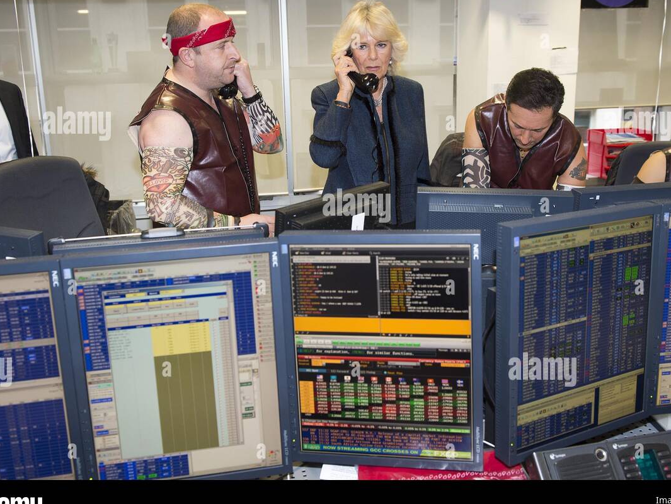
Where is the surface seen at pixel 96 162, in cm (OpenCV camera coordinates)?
(-170, -64, 477)

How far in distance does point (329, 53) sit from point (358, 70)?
227 centimetres

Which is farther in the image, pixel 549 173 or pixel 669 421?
pixel 549 173

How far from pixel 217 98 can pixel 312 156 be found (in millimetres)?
490

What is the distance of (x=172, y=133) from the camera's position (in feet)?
6.78

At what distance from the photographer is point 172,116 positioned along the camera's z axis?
208 centimetres

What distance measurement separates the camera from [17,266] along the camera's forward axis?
1275 mm

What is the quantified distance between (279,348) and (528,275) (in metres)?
0.54

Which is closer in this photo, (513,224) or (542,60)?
(513,224)

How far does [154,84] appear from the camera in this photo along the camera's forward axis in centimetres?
475

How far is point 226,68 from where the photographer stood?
2194mm

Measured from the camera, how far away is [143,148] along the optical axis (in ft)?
6.81

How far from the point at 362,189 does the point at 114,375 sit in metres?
0.82

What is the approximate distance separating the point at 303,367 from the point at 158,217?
2.70ft

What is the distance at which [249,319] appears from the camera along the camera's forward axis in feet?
4.55

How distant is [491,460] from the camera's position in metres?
1.53

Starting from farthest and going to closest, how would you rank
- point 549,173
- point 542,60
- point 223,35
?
point 542,60, point 549,173, point 223,35

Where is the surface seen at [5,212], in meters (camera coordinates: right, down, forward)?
(-1.40, -0.17, 2.86)

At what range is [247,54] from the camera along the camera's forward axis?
15.7 feet

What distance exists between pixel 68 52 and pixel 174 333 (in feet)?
12.8

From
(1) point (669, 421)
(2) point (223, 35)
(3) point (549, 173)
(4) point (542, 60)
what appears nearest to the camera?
(1) point (669, 421)

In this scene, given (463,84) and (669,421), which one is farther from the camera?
(463,84)

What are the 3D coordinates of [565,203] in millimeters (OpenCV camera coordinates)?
(589, -124, 1683)
